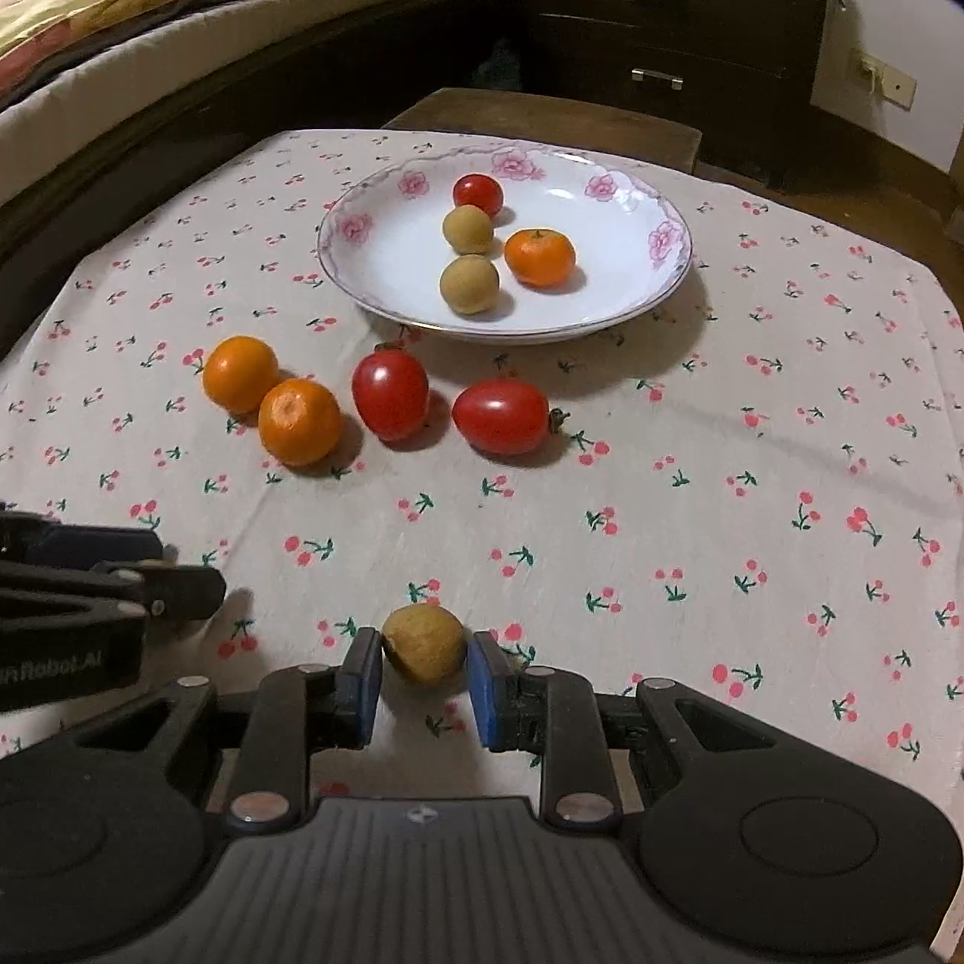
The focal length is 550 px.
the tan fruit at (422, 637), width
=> 2.3 centimetres
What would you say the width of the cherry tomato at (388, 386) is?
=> 3.0 centimetres
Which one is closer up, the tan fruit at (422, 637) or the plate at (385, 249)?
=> the tan fruit
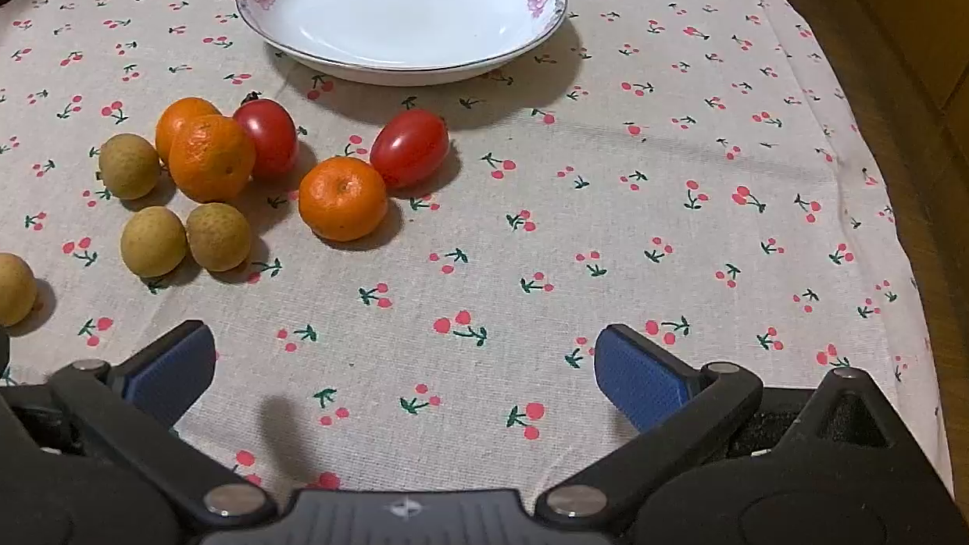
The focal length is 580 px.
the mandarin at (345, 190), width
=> 3.3 centimetres
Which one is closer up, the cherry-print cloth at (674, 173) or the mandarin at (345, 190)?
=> the mandarin
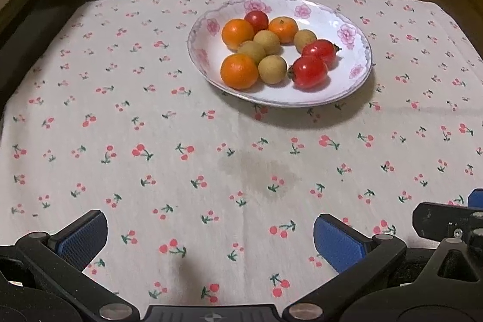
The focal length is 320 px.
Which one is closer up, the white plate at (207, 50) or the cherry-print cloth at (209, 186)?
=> the cherry-print cloth
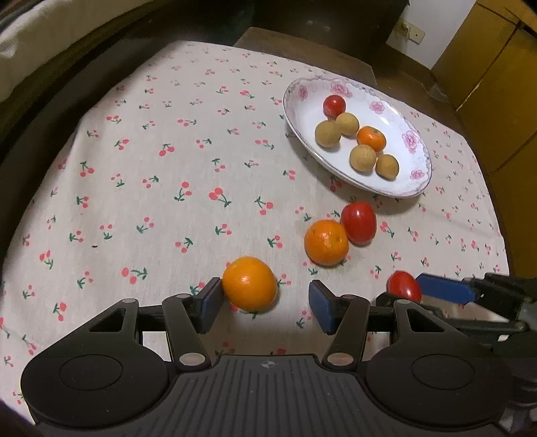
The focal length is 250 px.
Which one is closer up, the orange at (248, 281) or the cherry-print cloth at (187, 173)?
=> the orange
